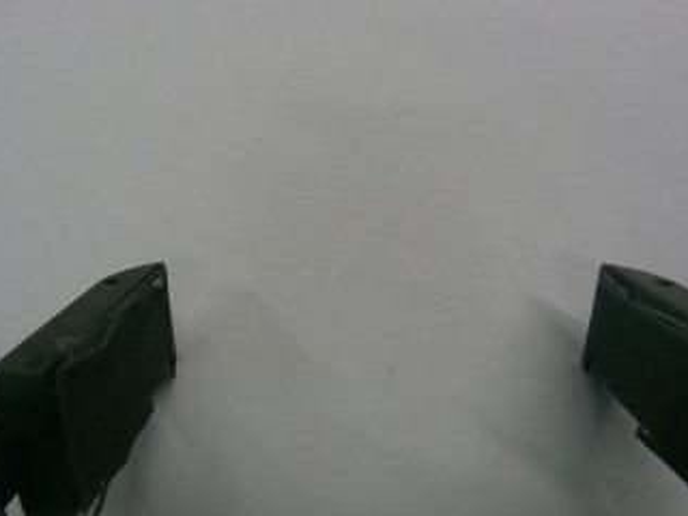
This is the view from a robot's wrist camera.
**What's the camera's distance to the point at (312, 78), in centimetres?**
14.4 centimetres

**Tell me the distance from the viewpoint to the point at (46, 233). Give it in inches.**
4.6 inches

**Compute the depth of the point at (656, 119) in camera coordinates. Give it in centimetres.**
14.0 centimetres

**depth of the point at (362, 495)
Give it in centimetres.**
9.4 centimetres

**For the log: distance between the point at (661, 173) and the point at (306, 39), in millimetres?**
114 millimetres

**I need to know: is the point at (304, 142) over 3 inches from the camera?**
yes

